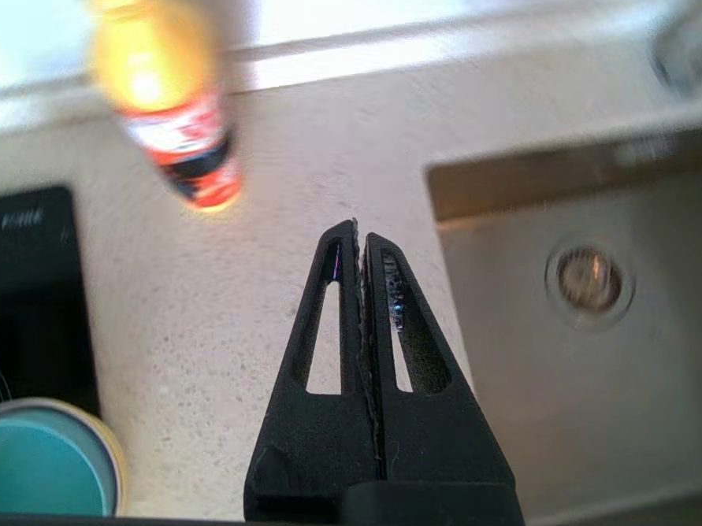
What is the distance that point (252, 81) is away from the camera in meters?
0.414

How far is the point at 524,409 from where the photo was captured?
24.58 inches

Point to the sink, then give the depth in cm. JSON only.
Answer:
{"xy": [626, 414], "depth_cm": 64.1}

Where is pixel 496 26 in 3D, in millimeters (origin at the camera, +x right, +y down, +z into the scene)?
(119, -196, 432)

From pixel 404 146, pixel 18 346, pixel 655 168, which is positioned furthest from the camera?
pixel 655 168

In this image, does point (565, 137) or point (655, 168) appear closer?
point (565, 137)

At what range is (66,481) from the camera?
1.067ft

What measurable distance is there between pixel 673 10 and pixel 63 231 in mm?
544

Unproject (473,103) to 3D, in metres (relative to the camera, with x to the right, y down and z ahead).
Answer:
(0.107, -0.143, 0.467)

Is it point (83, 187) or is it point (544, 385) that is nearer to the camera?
point (83, 187)

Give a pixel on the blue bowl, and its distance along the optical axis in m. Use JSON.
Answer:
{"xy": [9, 465], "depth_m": 0.319}

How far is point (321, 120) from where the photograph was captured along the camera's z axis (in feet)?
1.441

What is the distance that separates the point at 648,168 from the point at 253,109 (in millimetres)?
460

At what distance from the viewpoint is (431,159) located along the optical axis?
0.450 meters

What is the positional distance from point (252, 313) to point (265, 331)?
0.057ft

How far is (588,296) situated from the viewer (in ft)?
2.188

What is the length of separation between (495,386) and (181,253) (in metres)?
0.412

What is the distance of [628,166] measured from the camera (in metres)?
0.587

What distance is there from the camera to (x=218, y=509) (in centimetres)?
36.5
